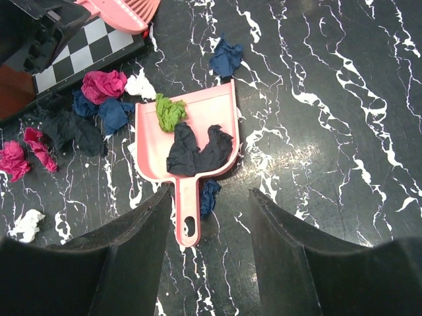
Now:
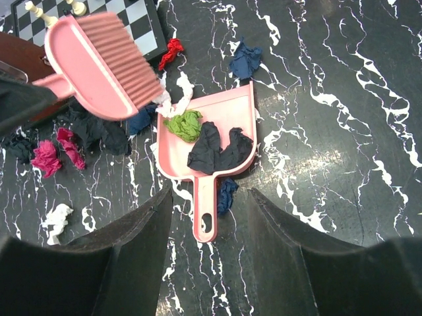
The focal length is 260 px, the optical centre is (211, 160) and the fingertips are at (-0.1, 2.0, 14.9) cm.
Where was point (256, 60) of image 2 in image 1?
[237, 57]
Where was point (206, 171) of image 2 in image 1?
[186, 173]
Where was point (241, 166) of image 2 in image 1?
[224, 167]
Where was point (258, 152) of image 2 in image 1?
[241, 152]
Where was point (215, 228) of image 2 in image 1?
[199, 231]
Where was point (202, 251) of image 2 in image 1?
[185, 255]
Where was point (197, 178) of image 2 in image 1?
[178, 179]
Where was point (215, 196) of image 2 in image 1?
[198, 198]
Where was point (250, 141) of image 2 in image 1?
[230, 137]
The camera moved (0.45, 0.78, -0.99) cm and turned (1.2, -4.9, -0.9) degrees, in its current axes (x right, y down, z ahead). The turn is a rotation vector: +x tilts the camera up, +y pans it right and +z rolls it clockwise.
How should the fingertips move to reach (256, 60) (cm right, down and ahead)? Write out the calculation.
In image 1: (237, 57)
Lens distortion: small
Without the rotation = (237, 57) rotated by (-1.2, 4.9, 0.9) degrees = (261, 63)
Shift in x = 261 - 256 = 5 px, too small to triangulate
Depth by eye ≈ 34.9 cm
Right of the camera ≈ 6.1 cm
Down from the camera ≈ -13.6 cm
Offset = (right, down, depth) - fingertips = (6.1, -13.6, 34.9) - (-0.1, 2.0, 14.9) = (6.2, -15.6, 20.0) cm
Between the fingers? no
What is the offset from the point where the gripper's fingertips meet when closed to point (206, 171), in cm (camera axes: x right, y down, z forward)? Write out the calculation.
In image 1: (186, 173)
Lens distortion: small
Without the rotation = (186, 173) rotated by (-1.2, 4.9, 0.9) degrees = (208, 178)
Shift in y = 178 - 171 = 7 px, too small to triangulate
Depth by eye ≈ 34.2 cm
Right of the camera = (x - centre x) · depth / focal length = (206 - 211) · 34.2 / 260 = -0.7 cm
Down from the camera = (y - centre y) · depth / focal length = (171 - 160) · 34.2 / 260 = 1.4 cm
Offset = (right, down, depth) - fingertips = (-0.7, 1.4, 34.2) - (-0.1, 2.0, 14.9) = (-0.6, -0.6, 19.3) cm
Between the fingers? no
